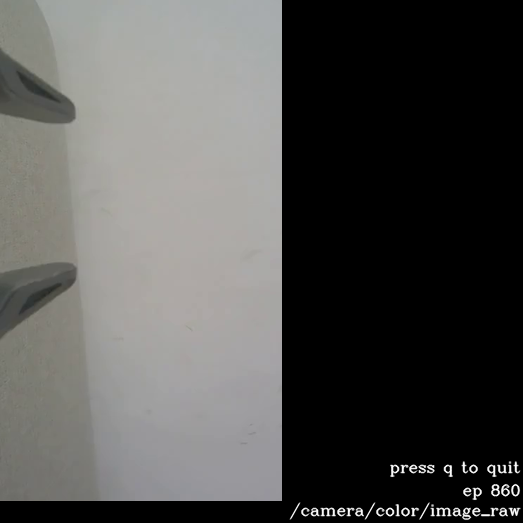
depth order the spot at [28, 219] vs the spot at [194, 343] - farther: The spot at [194, 343].
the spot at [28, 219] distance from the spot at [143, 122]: 30.3 cm.
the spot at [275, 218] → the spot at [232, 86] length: 21.2 cm.
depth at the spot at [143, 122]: 57.0 cm.
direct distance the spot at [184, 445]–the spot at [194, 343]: 18.3 cm.
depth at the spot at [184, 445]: 63.4 cm.
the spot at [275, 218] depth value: 52.4 cm.
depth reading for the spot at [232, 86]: 51.3 cm.
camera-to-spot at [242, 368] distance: 57.6 cm.
